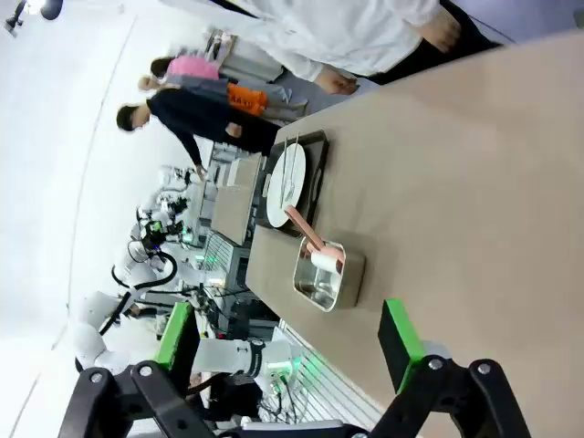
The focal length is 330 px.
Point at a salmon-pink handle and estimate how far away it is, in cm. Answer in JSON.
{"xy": [290, 210], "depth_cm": 61.3}
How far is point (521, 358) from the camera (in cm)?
29.7
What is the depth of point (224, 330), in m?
2.013
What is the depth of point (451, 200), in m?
0.451
